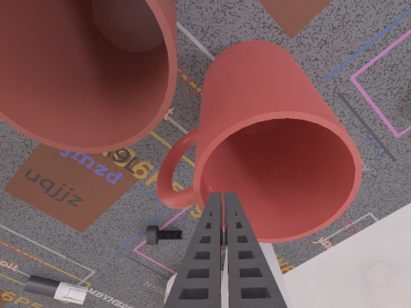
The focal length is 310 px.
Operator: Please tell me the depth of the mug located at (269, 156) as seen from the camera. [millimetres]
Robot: 218 mm
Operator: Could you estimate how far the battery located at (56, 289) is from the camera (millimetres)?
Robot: 358 mm
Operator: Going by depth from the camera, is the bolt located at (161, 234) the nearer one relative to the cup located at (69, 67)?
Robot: no
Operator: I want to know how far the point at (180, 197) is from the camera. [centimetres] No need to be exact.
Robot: 17 cm
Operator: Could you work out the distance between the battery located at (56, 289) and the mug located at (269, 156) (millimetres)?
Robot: 299 mm
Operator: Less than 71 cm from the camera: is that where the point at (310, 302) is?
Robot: no
